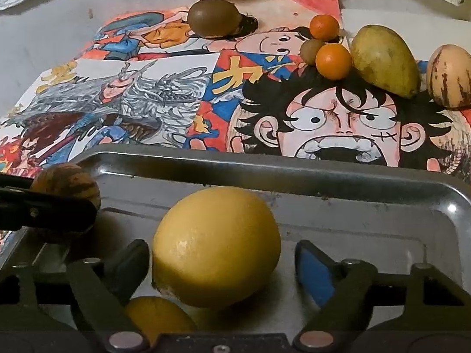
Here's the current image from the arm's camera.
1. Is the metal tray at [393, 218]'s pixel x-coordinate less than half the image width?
no
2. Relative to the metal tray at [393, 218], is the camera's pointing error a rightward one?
no
